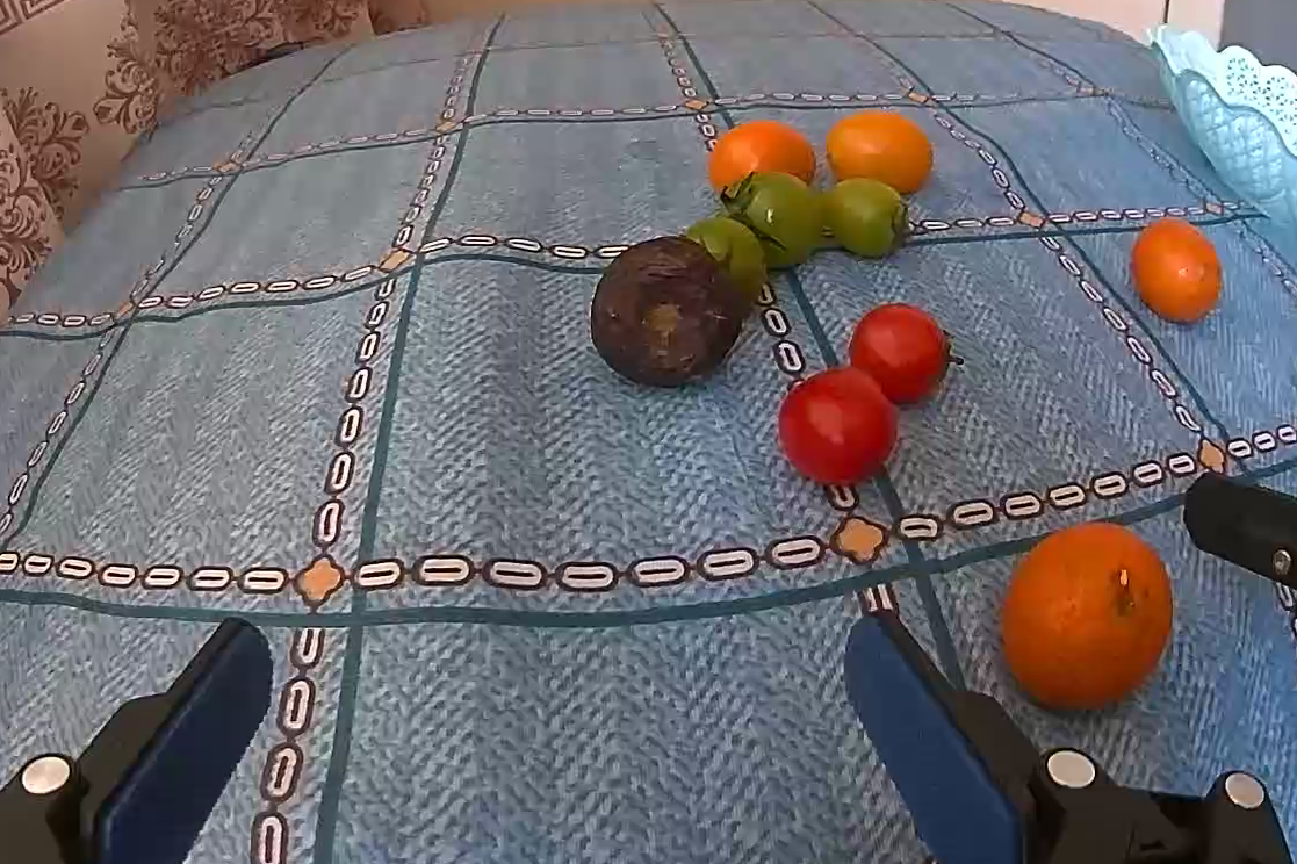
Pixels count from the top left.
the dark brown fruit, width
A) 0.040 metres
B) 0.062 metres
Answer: A) 0.040 metres
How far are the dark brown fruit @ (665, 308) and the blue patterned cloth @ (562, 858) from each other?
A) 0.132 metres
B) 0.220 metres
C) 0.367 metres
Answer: A) 0.132 metres
